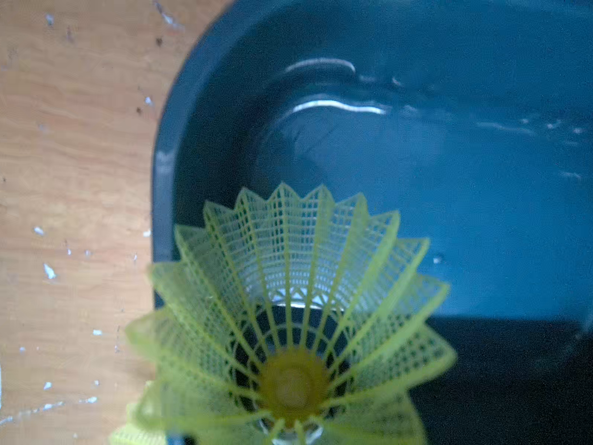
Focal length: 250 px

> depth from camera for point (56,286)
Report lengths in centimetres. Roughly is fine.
12 cm.
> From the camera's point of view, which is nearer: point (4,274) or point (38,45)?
Point (38,45).
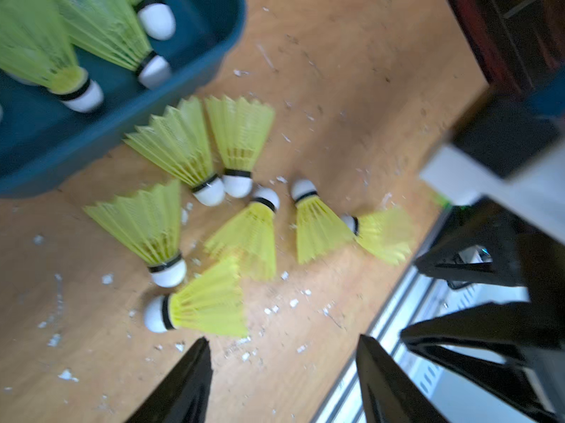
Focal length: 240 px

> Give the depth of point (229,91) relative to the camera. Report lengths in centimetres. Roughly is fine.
25 cm.
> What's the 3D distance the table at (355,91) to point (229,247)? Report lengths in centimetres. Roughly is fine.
26 cm.
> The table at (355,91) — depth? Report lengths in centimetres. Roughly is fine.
32 cm.
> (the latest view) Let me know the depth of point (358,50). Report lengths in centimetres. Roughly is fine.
33 cm.
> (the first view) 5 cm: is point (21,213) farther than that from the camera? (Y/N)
Y.
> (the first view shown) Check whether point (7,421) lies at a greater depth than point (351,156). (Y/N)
Y.
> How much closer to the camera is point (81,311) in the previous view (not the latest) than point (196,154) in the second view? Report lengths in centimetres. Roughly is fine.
7 cm.
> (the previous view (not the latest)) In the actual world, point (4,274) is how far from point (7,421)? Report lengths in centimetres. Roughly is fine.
10 cm.
